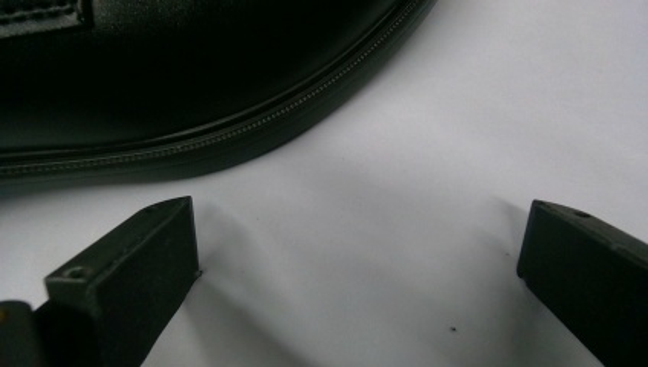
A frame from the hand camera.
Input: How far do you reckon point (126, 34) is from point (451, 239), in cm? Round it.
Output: 12
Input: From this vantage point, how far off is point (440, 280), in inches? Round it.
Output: 4
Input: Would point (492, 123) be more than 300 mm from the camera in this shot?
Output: nope
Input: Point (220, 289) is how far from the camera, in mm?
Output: 110
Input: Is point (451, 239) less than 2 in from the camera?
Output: nope
